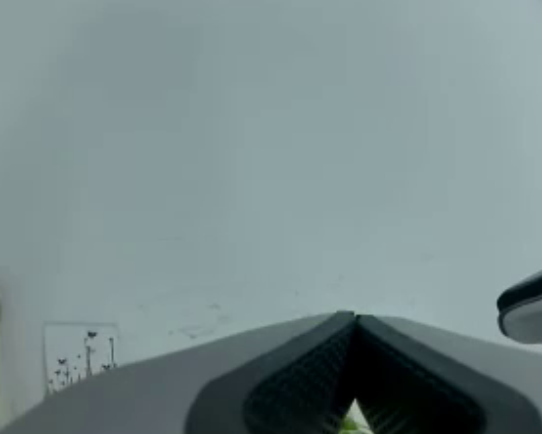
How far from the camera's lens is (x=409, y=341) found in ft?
0.267

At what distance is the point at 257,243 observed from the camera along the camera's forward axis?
410 mm

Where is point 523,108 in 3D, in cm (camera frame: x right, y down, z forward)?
(76.8, -32.9, 65.3)

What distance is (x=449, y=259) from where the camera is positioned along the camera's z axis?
1.701ft

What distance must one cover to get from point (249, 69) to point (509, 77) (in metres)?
0.811

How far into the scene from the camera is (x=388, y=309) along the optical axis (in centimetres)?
47.1

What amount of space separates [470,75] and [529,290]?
0.642 meters

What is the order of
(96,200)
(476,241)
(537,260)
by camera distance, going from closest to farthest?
(96,200) < (476,241) < (537,260)

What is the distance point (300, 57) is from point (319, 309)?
393 mm

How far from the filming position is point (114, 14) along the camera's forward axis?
350 millimetres

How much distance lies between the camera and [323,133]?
0.441 meters

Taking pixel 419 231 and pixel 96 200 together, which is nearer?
pixel 96 200

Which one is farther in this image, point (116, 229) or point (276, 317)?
point (276, 317)

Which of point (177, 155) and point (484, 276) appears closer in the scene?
point (177, 155)

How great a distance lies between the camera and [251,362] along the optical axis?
77 millimetres

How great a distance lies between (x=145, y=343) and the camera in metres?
0.366

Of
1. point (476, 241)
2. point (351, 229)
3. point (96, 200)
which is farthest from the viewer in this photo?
point (476, 241)

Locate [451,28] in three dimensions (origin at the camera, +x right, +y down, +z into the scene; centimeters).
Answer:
(43.1, -47.7, 55.2)

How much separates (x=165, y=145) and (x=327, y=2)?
0.377 meters

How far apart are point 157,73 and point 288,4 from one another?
24.4 cm

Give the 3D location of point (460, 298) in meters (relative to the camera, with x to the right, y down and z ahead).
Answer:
(0.383, 0.184, 0.527)

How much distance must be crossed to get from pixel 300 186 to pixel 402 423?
370mm

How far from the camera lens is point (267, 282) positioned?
1.352 ft
